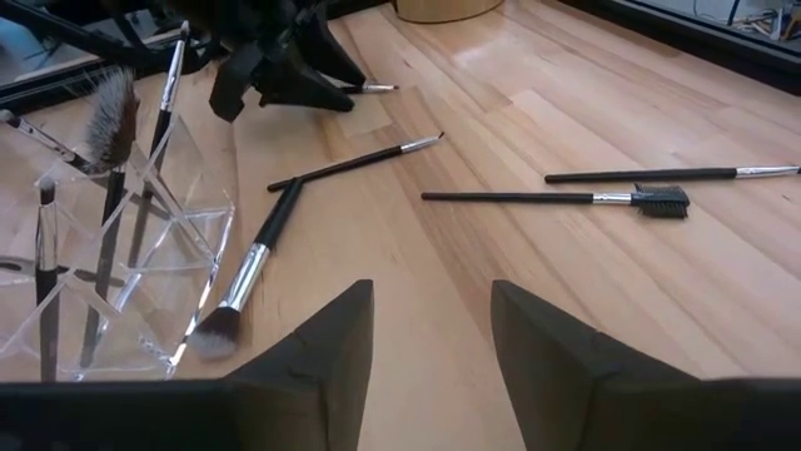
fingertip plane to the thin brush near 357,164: 206 millimetres
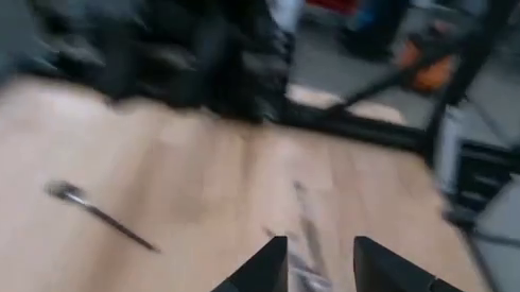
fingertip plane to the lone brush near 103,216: 262 millimetres
